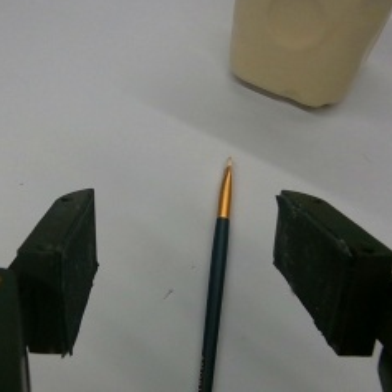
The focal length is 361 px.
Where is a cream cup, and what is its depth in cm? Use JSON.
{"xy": [310, 45], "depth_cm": 20.0}
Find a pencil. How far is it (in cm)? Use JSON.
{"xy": [216, 275], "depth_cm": 18.3}
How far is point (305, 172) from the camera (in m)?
0.215
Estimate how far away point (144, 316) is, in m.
0.178
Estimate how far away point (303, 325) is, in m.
0.171
